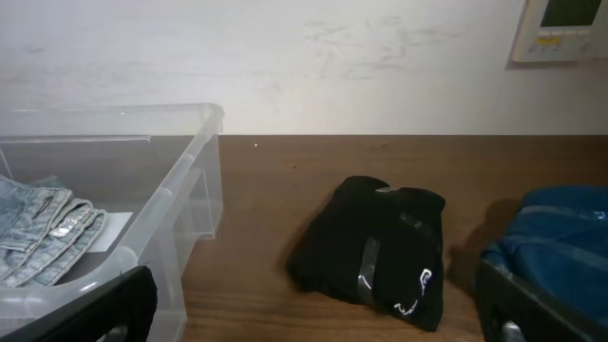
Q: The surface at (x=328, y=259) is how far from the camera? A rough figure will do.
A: 28 cm.
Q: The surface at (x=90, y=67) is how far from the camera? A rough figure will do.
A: 59 cm.
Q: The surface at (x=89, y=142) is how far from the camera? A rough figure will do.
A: 37 cm.
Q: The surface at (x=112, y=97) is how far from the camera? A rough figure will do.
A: 61 cm.
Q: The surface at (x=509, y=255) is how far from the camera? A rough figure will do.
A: 26 cm.
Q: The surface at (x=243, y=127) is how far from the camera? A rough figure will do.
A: 64 cm.
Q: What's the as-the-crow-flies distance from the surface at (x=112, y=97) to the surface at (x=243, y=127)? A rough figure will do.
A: 27 cm.
